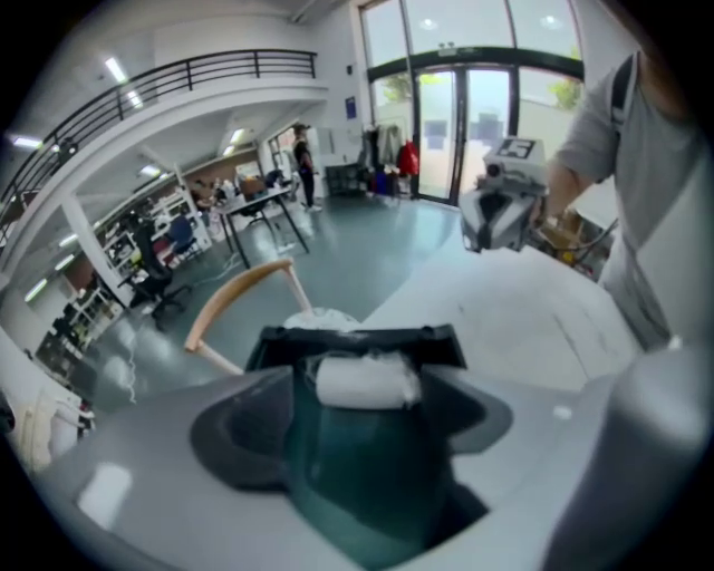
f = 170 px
Q: Is point (x=386, y=225) set back farther from the camera than point (x=451, y=209)?
A) No
B) Yes
A: A) No
Q: whats closer to the camera point (x=395, y=301) or point (x=387, y=172)
A) point (x=387, y=172)
B) point (x=395, y=301)
A: B) point (x=395, y=301)
Q: Say how much deeper point (x=441, y=197) sits than point (x=416, y=252).
A) 90 cm
B) 188 cm
C) 43 cm
D) 21 cm
A: A) 90 cm
Q: Where along the depth axis is point (x=411, y=200), counting from the camera?
A) 301 cm
B) 471 cm
A: A) 301 cm
Q: How far from point (x=395, y=301) is point (x=411, y=200)?
A) 169 cm
B) 342 cm
A: B) 342 cm
